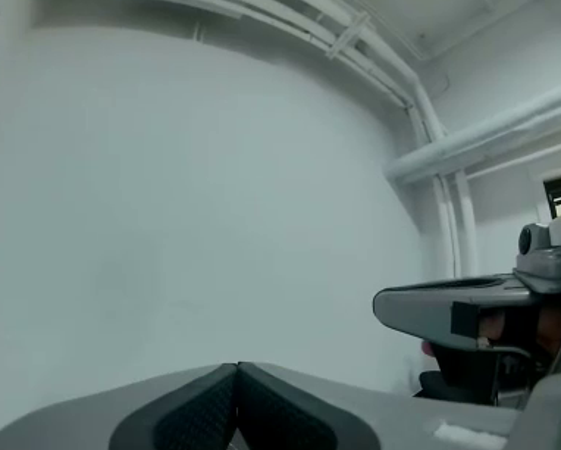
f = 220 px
Query: Estimate depth: the point at (370, 184). I need it in m.
Result: 1.71 m.
Query: Given the point at (356, 286) and the point at (265, 321), return the one farther from the camera.
Result: The point at (356, 286).
Query: between the point at (397, 383) and the point at (72, 218) which is further from camera
Result: The point at (397, 383).
